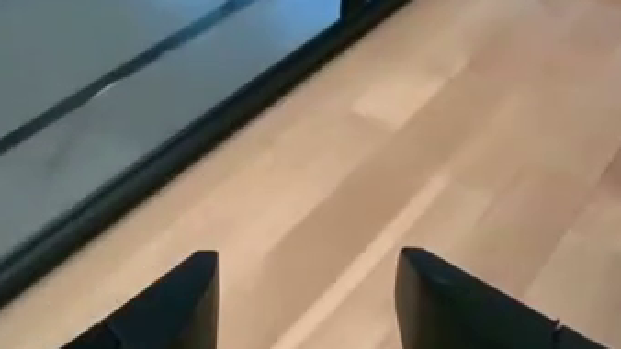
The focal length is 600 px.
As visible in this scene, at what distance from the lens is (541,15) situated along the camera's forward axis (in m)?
0.627

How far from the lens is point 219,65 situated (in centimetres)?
201.2

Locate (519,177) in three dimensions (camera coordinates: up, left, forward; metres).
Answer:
(-0.002, -0.148, 0.443)

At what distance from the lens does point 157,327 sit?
7.3 centimetres

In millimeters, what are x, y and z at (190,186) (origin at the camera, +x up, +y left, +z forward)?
(-9, 89, 429)

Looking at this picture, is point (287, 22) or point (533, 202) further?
point (287, 22)

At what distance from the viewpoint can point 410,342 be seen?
0.318ft

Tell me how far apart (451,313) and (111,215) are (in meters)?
0.352

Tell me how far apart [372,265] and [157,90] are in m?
1.644

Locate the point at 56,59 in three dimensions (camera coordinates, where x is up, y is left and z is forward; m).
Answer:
(0.408, 0.906, 2.035)

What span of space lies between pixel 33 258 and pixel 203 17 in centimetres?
201.2

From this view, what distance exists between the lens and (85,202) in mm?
389

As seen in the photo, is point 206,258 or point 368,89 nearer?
point 206,258

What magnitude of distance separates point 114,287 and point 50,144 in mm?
1490

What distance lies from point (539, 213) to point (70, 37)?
2.090m

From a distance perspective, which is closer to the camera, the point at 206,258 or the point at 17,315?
the point at 206,258

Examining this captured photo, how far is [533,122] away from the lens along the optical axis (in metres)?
0.492

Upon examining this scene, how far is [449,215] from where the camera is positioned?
1.355 ft

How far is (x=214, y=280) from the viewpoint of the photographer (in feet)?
0.322

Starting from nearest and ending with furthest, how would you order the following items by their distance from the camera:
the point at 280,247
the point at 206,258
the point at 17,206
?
the point at 206,258 → the point at 280,247 → the point at 17,206

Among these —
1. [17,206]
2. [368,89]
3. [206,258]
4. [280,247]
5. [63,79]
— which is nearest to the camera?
[206,258]

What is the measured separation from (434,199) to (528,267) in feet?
0.251

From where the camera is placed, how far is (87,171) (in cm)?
160.9
